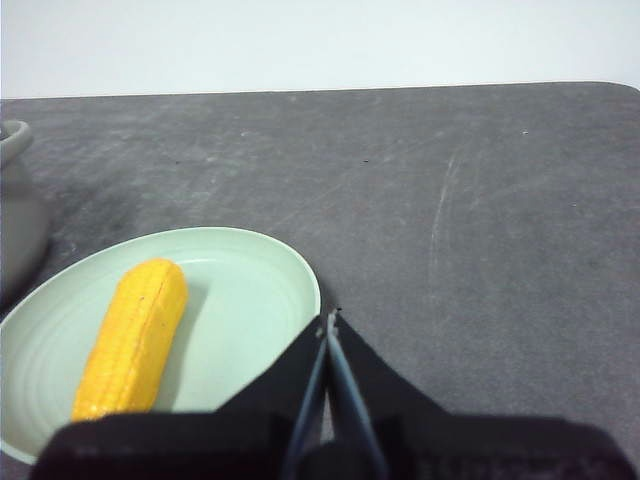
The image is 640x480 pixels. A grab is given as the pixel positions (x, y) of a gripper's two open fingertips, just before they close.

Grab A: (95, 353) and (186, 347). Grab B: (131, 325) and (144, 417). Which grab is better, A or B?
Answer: A

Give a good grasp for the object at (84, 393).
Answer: [[76, 354], [204, 354]]

